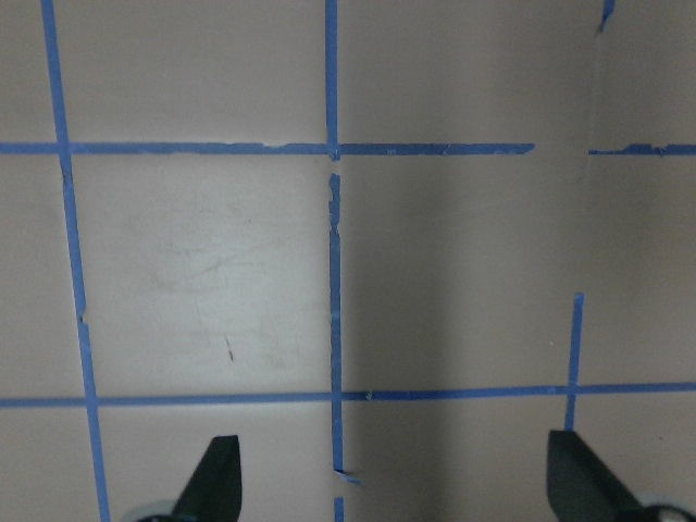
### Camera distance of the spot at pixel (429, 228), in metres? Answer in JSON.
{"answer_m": 0.470}

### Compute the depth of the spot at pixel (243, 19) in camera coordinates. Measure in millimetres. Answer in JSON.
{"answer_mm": 425}

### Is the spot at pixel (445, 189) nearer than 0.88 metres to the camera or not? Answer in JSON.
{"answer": true}

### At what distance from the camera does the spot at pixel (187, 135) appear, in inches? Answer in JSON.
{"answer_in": 17.4}

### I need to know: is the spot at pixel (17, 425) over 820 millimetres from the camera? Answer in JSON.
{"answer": false}

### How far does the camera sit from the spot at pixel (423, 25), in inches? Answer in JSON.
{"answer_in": 17.0}

